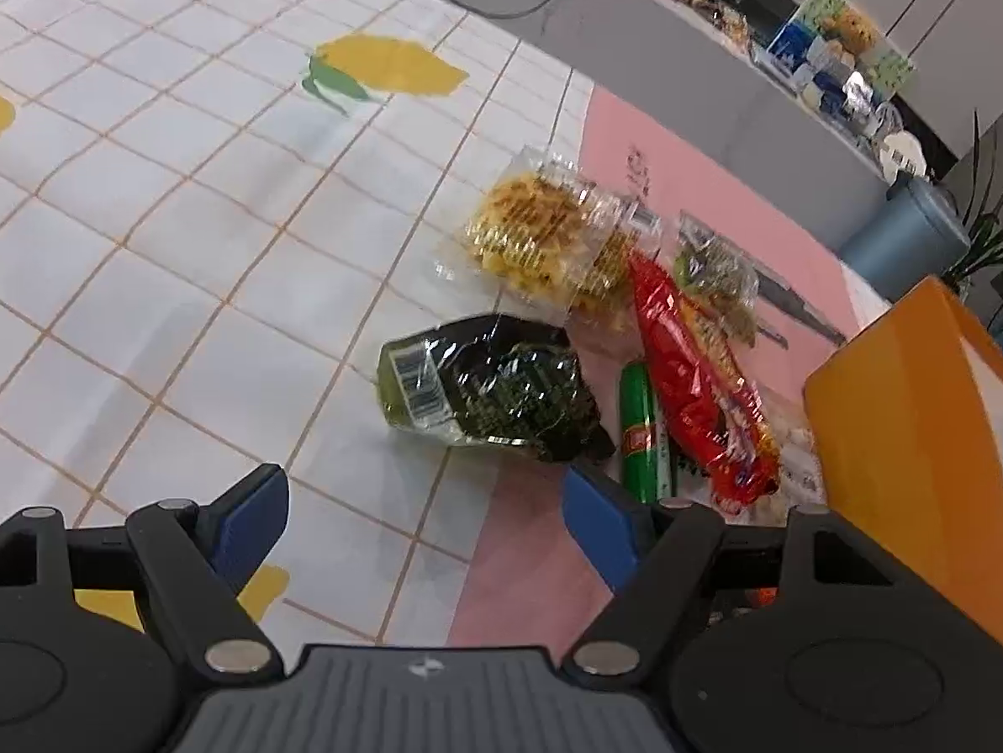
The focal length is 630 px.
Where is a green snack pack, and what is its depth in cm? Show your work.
Pixel: (498, 380)
Edges: (379, 362), (595, 400)
Size in the image = √((595 - 379)² + (400 - 362)²) = 219 px
Actual size ≈ 8.5 cm
Distance = focal length · actual size / size in the image = 630 · 8.5 / 219 = 24.5 cm
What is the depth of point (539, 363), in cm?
23.7
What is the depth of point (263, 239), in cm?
25.7
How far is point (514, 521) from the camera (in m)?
0.224
